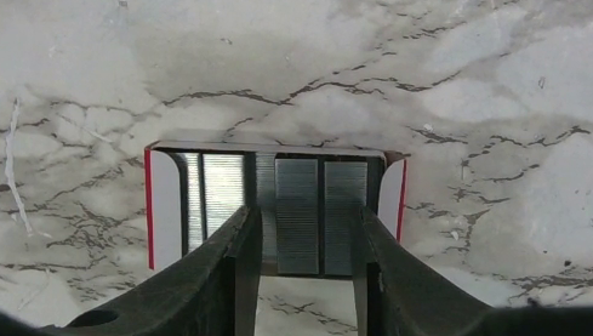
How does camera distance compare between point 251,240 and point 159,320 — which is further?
point 251,240

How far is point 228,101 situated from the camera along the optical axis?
0.506 feet

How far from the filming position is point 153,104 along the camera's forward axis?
15.7 centimetres

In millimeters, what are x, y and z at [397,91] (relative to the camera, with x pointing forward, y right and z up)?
(149, 29, 22)

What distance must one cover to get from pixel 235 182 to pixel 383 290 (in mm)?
77

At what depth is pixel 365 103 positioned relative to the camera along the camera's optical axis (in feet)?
0.494

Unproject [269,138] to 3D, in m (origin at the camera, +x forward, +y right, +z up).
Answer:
(0.157, -0.008, 0.009)

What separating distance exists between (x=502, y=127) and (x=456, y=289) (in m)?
0.078

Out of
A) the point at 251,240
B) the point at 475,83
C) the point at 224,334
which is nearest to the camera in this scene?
the point at 224,334

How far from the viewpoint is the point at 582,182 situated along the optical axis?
5.96 inches

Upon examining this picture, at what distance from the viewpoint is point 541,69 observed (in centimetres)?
14.3

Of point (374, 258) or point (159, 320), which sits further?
point (374, 258)

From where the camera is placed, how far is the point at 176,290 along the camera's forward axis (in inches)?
3.47

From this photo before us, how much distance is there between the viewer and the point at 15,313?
0.602 feet

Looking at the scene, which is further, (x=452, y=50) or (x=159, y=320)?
(x=452, y=50)

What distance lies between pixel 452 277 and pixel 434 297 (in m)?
0.089

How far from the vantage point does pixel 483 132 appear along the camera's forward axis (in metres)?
0.150

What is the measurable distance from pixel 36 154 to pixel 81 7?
0.156 feet

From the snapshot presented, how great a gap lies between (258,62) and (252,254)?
2.18 inches

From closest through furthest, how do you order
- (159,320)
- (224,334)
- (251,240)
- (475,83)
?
(159,320) → (224,334) → (251,240) → (475,83)

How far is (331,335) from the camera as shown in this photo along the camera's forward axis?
17.5 cm

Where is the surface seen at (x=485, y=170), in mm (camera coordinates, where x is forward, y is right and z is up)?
(153, 56, -1)

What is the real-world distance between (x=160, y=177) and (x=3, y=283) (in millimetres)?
71
